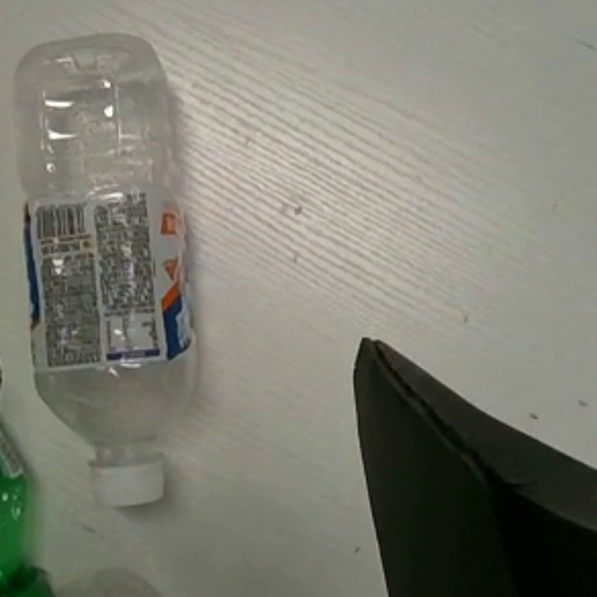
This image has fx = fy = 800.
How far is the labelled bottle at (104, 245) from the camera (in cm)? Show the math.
True size ≈ 19.2 cm
Edges: (87, 38), (126, 503)
Size in pixels = sqrt((126 - 87)^2 + (503 - 38)^2) = 467 px
Depth = focal length * true size / size in pixels = 800 * 19.2 / 467 = 32.9 cm
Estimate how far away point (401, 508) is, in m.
0.117
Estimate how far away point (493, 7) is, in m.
0.376
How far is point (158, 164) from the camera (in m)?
0.340
